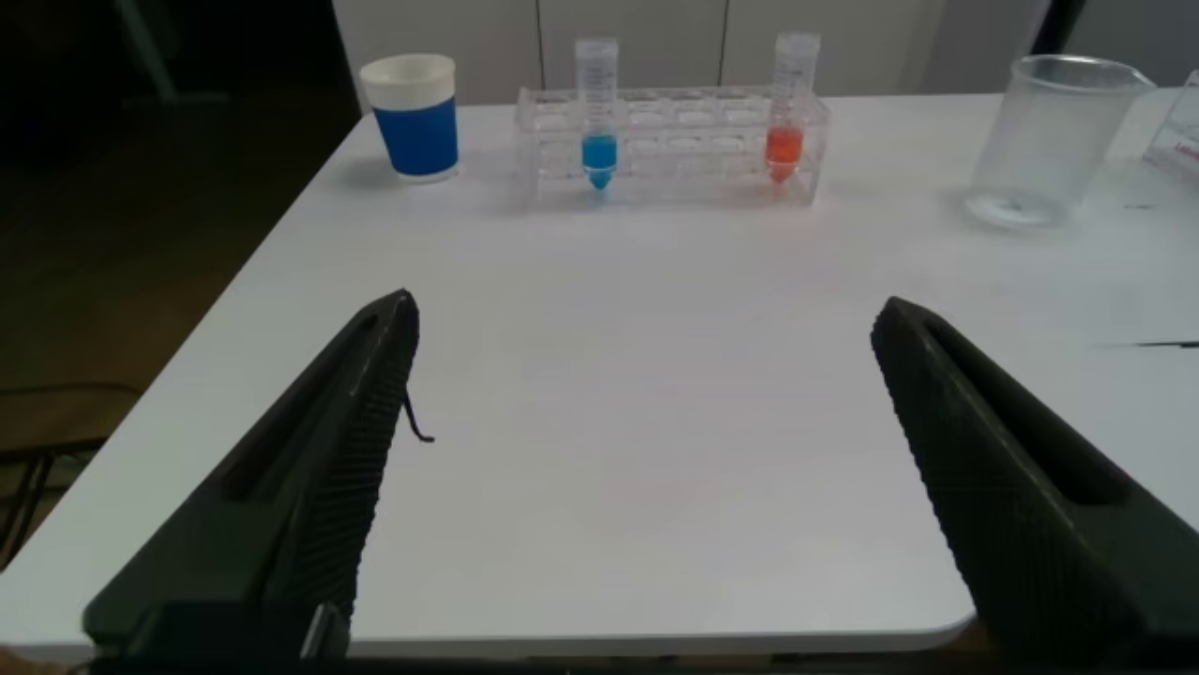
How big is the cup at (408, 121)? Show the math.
True size ~ 10.7 cm
Edge pixels: (406, 55), (411, 180)
Size in pixels = sqrt((411 - 406)**2 + (180 - 55)**2) = 125 px
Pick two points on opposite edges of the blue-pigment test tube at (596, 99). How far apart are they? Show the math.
True size ~ 10.9 cm
Edge pixels: (596, 38), (596, 188)
Size in pixels = 188 - 38 = 150 px
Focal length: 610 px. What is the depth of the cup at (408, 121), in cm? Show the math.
Depth = focal length * true size / size in pixels = 610 * 10.7 / 125 = 52.2 cm
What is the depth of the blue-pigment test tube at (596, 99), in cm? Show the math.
Depth = focal length * true size / size in pixels = 610 * 10.9 / 150 = 44.3 cm
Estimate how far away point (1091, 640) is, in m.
0.063
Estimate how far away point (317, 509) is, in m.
0.073
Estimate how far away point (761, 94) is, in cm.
50.1
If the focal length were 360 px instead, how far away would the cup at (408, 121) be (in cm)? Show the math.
Depth = focal length * true size / size in pixels = 360 * 10.7 / 125 = 30.8 cm
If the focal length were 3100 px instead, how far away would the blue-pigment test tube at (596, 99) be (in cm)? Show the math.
Depth = focal length * true size / size in pixels = 3100 * 10.9 / 150 = 225.3 cm
